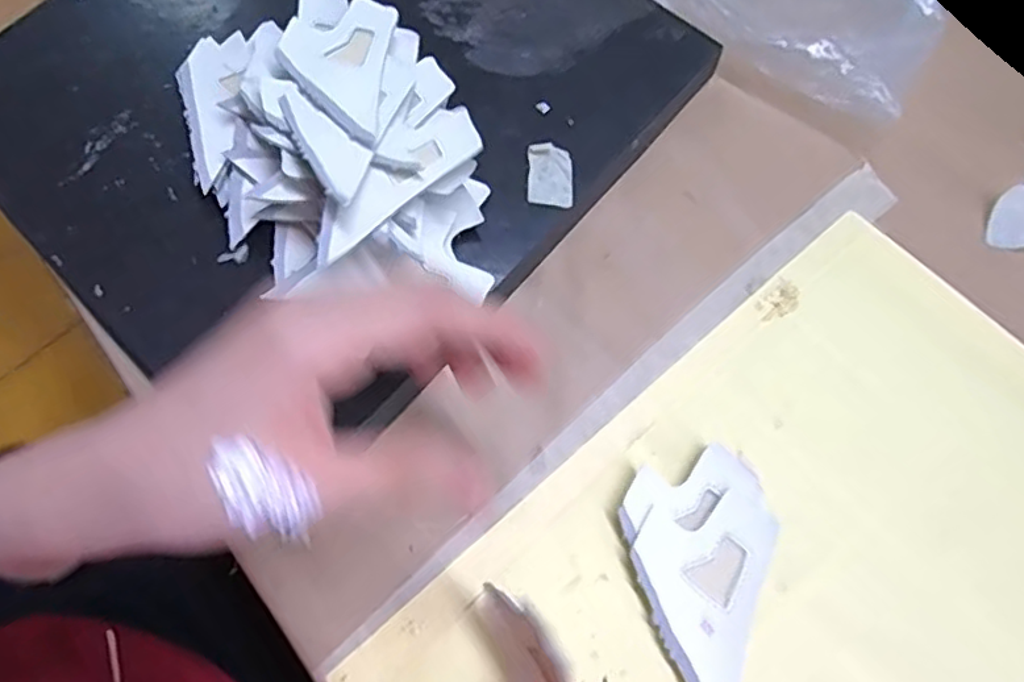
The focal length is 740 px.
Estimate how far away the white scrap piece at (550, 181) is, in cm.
34.7
